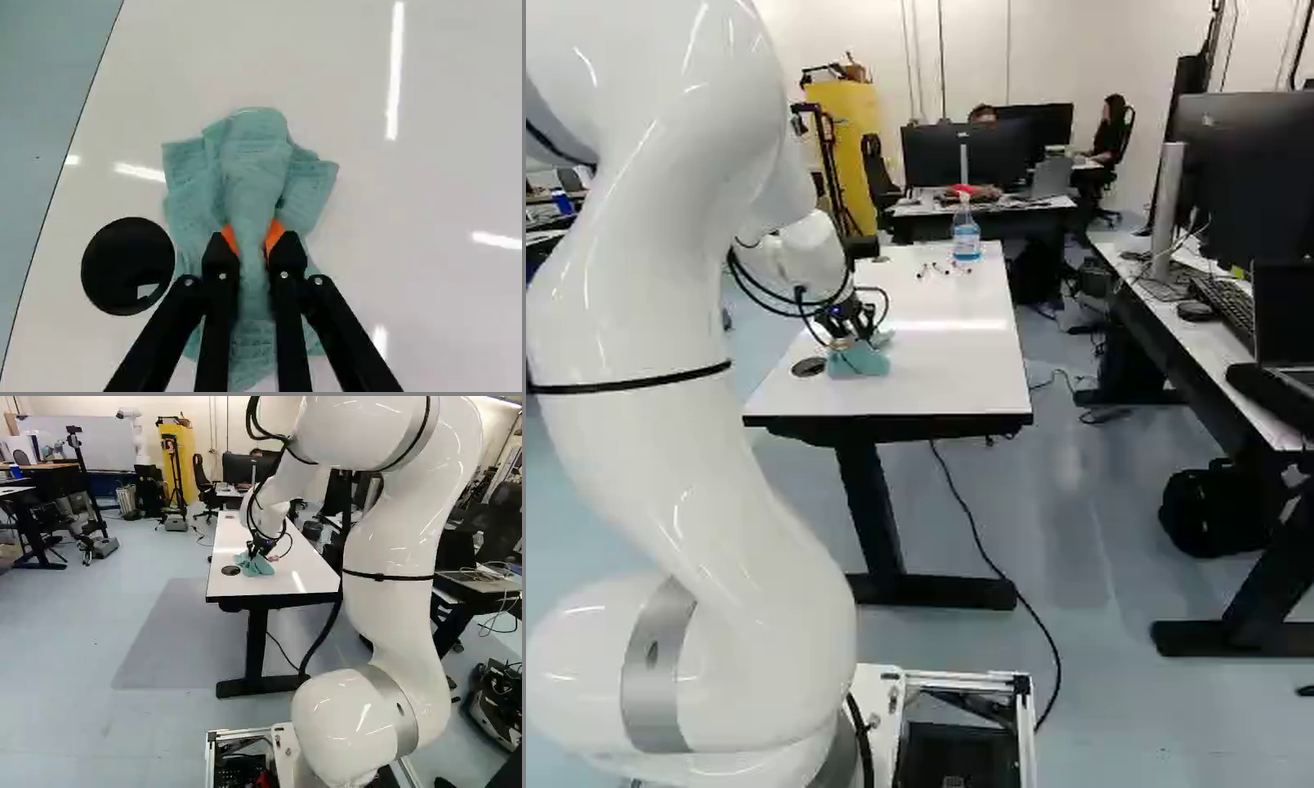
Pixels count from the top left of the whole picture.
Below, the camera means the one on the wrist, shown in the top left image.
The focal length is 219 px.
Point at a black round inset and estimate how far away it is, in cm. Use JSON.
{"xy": [115, 262], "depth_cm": 20.6}
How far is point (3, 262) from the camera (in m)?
0.892
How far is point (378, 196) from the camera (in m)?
0.221
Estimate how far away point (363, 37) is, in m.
0.265
